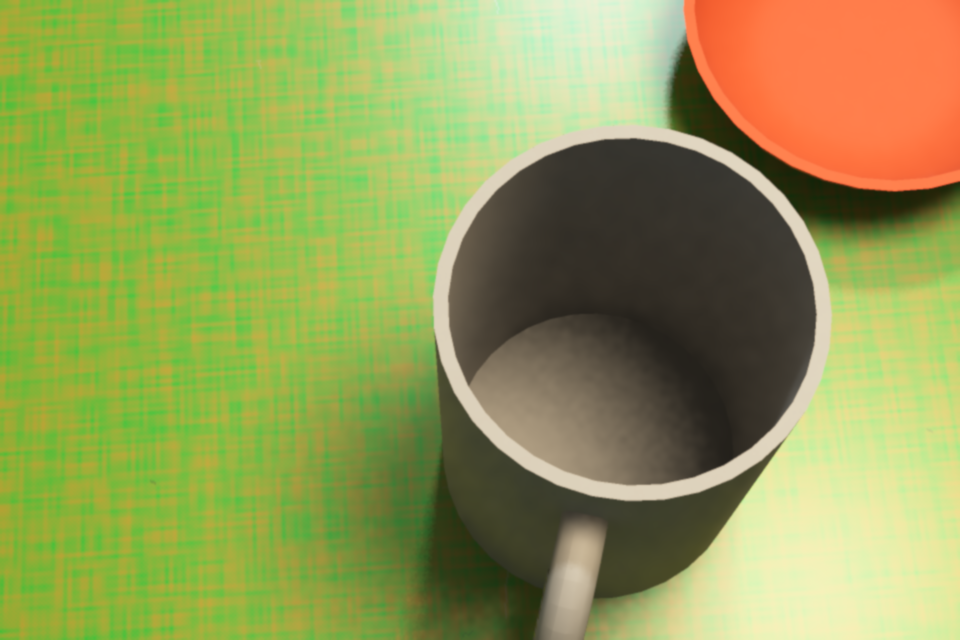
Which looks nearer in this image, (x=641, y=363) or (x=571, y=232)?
(x=571, y=232)

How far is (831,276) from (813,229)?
1.5cm

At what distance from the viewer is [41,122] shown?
0.47 meters

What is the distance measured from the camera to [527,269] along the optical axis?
0.40 m

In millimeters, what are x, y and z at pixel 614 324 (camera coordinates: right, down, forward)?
(37, 1, 442)

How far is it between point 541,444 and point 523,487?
0.10 metres

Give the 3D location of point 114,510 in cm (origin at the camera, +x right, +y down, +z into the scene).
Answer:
(-9.6, 5.0, 42.8)

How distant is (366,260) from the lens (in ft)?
1.48

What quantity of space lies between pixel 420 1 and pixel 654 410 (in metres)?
0.14

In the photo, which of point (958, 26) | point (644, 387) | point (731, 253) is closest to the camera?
point (731, 253)

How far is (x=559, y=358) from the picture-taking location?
1.438ft

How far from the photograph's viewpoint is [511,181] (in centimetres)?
33.7

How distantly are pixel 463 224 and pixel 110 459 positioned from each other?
0.492 feet

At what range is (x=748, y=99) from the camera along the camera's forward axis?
17.99 inches

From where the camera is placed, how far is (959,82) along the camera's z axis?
1.526 ft

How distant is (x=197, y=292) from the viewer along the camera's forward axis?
44.8 cm

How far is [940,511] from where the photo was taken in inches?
16.89

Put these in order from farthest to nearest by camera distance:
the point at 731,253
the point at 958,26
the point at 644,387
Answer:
the point at 958,26 > the point at 644,387 > the point at 731,253

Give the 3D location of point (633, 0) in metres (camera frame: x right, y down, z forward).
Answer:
(0.045, -0.094, 0.479)

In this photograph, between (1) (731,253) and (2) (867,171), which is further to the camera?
(2) (867,171)

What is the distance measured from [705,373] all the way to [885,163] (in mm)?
79

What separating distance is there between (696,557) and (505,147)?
0.13m
